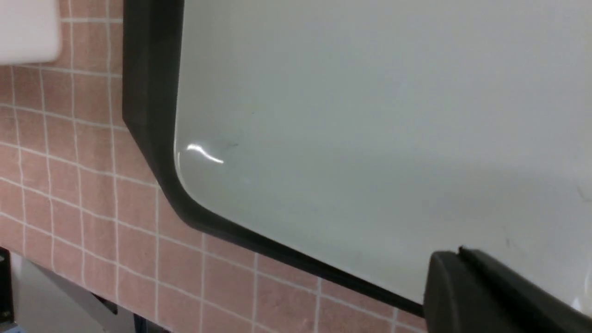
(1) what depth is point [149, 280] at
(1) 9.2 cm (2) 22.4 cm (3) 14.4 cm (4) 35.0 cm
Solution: 4
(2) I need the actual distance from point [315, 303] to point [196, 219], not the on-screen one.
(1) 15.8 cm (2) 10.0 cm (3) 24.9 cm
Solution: 2
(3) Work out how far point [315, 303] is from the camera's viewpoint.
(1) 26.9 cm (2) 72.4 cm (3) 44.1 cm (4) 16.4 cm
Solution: 1
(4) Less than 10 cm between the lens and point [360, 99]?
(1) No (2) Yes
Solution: 1
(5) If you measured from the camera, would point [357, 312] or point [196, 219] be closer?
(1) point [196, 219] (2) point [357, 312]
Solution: 2
